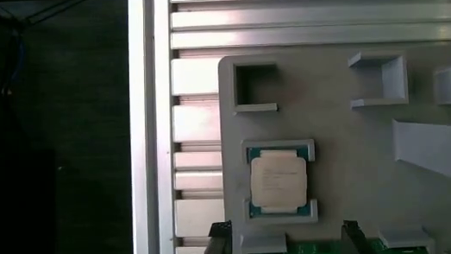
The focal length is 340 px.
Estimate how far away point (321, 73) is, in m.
0.282
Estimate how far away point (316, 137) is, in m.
0.281
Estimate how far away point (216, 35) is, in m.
0.292
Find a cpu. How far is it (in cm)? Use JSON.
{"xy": [278, 181], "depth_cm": 26.5}
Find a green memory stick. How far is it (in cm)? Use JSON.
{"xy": [333, 249], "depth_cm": 26.4}
